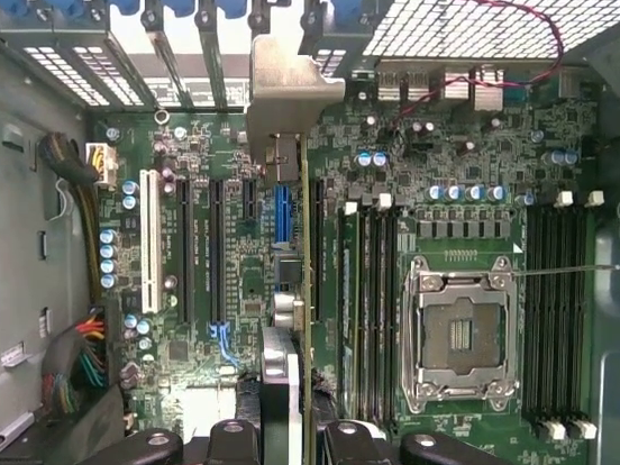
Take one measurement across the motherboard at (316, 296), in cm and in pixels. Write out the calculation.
Physical size ≈ 31.0 cm
Opposite edges: (106, 298), (587, 294)
Size in the image = √((587 - 106)² + (298 - 294)²) = 481 px
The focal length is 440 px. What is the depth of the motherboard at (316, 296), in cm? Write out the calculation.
Distance = focal length × physical size / size in the image = 440 × 31.0 / 481 = 28.4 cm
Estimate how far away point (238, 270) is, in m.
0.28
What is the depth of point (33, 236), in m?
0.21
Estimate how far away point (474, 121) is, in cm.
27.7
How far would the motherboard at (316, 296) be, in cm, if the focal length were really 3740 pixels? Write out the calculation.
Distance = focal length × physical size / size in the image = 3740 × 31.0 / 481 = 241.0 cm
